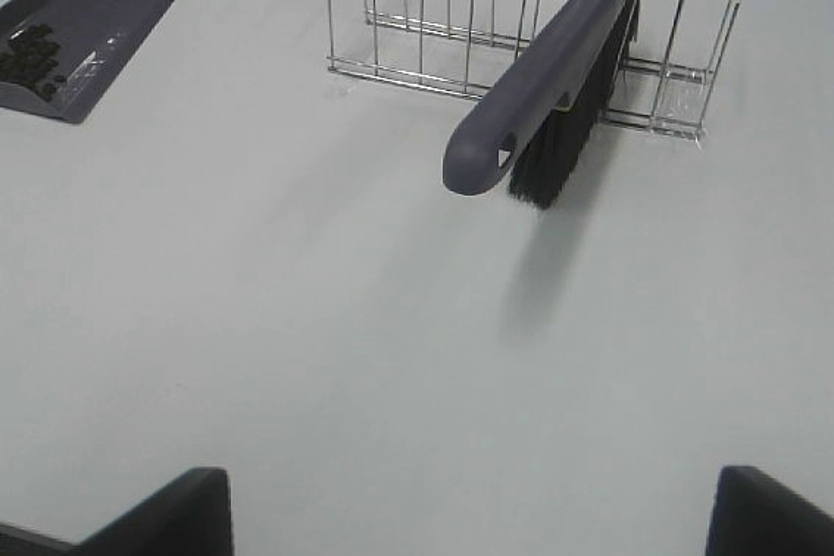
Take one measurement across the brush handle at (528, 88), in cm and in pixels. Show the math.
True size ~ 3.0 cm
Edges: (508, 70), (552, 109)
Apparent size = sqrt((552 - 508)**2 + (109 - 70)**2) = 59 px
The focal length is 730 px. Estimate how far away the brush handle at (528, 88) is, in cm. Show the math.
Depth = focal length * true size / apparent size = 730 * 3.0 / 59 = 37.1 cm
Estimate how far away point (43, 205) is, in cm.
47.6
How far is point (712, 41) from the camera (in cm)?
65.1
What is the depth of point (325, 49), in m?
0.609
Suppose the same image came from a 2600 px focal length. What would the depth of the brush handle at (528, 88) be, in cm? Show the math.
Depth = focal length * true size / apparent size = 2600 * 3.0 / 59 = 132.2 cm
